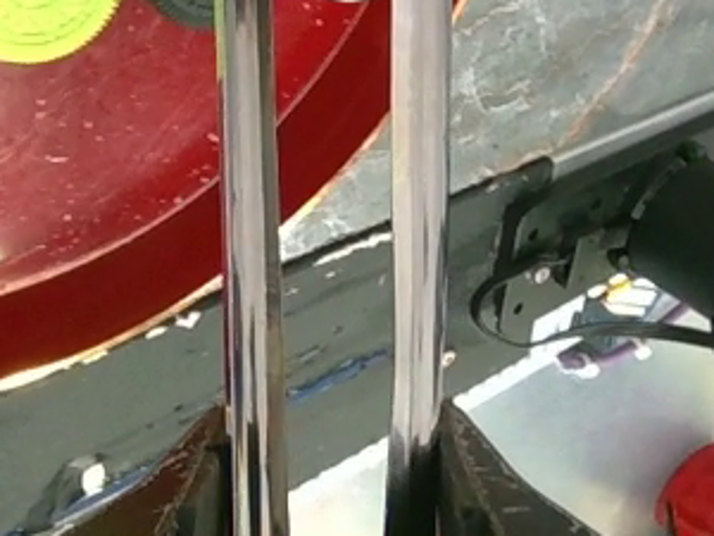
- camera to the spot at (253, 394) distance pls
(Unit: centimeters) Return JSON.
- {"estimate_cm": 11.8}
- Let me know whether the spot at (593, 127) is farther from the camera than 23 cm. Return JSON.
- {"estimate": true}
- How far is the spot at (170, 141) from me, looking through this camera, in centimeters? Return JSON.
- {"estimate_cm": 25.9}
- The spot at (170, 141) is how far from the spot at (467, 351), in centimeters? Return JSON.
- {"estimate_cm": 20.3}
